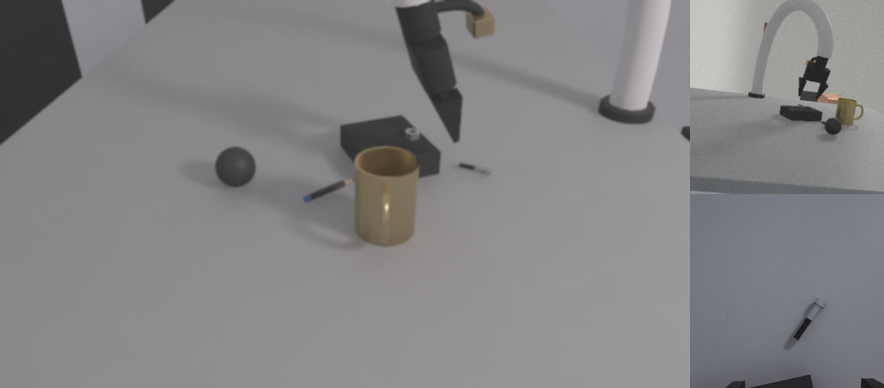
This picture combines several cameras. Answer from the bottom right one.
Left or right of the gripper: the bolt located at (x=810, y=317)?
right

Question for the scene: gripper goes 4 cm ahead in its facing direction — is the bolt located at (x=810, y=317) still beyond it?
yes

